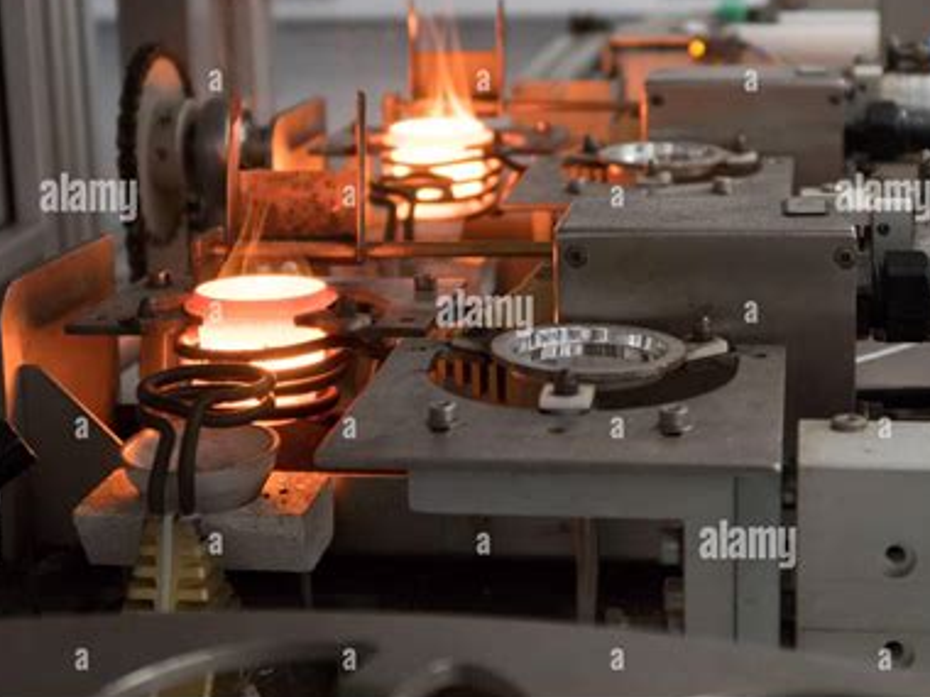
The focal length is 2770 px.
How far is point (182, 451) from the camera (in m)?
1.280
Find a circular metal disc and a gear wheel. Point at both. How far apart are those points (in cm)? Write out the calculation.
Circular metal disc: at (591, 353), depth ≈ 134.5 cm
Gear wheel: at (130, 135), depth ≈ 181.4 cm
Difference in the image plane ≈ 31.8 cm
Depth difference = 181.4 - 134.5 = 46.9 cm
Distance = sqrt(difference in the image plane^2 + depth difference^2) = sqrt(31.8^2 + 46.9^2) = 56.7 cm
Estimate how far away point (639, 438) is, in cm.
124.0
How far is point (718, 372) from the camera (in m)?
1.317
